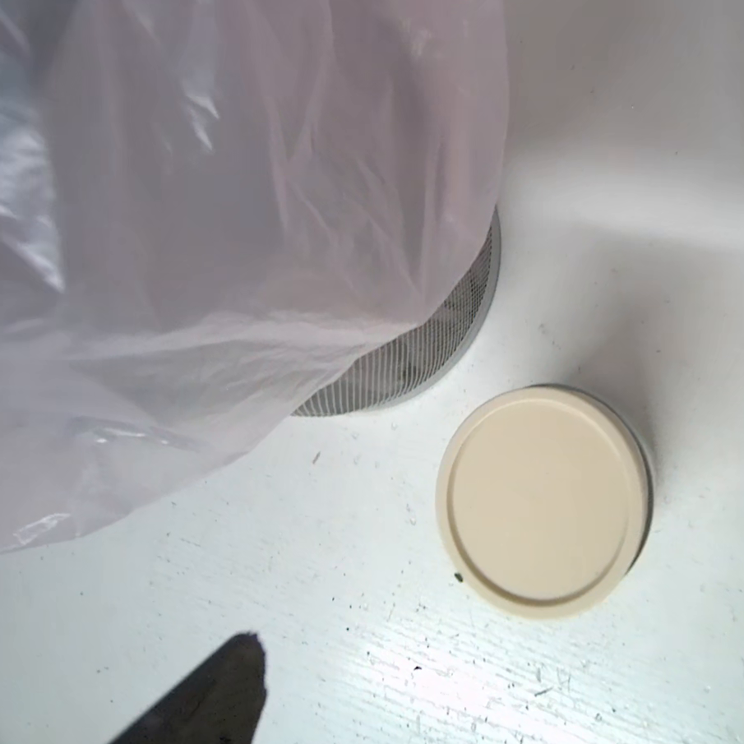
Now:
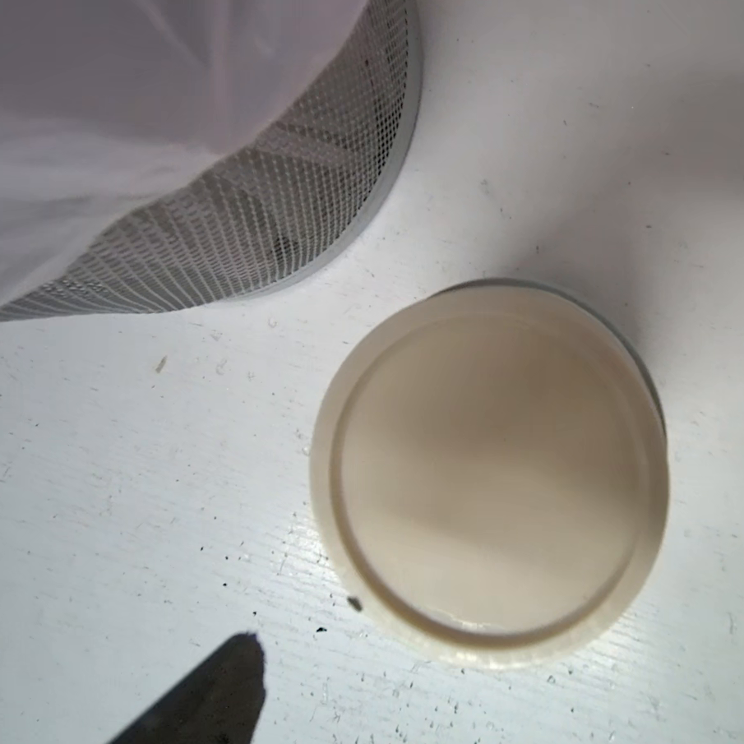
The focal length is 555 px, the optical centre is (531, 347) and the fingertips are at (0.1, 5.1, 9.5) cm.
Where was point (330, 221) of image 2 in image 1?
[442, 355]
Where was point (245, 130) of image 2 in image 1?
[427, 313]
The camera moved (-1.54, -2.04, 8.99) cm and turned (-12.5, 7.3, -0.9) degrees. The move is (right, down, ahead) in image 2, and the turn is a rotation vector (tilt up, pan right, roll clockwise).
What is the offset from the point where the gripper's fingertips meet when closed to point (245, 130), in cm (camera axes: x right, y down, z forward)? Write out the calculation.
In image 1: (427, 313)
Lens distortion: small
With the camera's turn undone = (427, 313) rotated by (12.5, -7.3, 0.9) degrees = (347, 182)
Shift in x = 347 − 245 = 102 px
Pixels from centre = 347 − 531 = -184 px
Depth = (focal length × move right − pixels from centre × move ahead) ÷ shift = (555 × (-1.54) − (-184) × 8.99) ÷ 102 = (-854.7 − (-1654.16)) ÷ 102 = 799.46 ÷ 102 = 7.8 cm
Right of the camera ≈ -4.0 cm
Down from the camera ≈ -2.8 cm
Offset = (right, down, depth) − fingertips = (-4.0, -2.8, 7.8) − (0.1, 5.1, 9.5) = (-4.1, -7.9, -1.7) cm
Would the fingertips close on that exact spot? no
